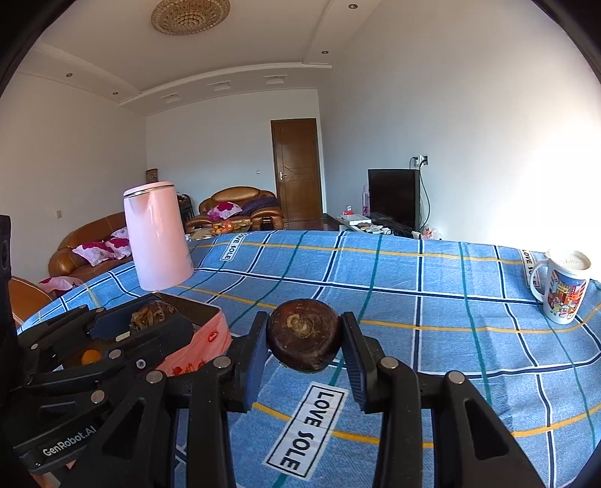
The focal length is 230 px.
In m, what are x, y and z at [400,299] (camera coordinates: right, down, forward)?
(0.143, 0.061, 0.316)

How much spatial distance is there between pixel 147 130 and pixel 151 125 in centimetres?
12.5

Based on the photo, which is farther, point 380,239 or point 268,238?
point 268,238

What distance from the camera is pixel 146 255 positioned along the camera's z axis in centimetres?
39.0

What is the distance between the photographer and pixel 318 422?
6.14 inches

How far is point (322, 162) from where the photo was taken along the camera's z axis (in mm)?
4302

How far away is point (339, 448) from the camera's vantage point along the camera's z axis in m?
0.130

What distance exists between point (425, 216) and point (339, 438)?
68.51 inches

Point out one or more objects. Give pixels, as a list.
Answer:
- orange fruit (90, 357)

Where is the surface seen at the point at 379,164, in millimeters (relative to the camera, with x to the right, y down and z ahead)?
(787, -976, 2155)

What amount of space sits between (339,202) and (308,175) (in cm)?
106.5

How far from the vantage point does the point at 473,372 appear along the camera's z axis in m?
0.166

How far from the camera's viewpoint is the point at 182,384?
0.067 m

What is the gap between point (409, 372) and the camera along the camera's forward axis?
0.229 ft

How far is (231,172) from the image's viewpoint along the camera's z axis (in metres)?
3.986

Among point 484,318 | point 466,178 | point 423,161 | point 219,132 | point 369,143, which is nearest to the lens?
point 484,318

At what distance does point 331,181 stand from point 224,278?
389.9cm

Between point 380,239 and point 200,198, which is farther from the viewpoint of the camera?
point 200,198
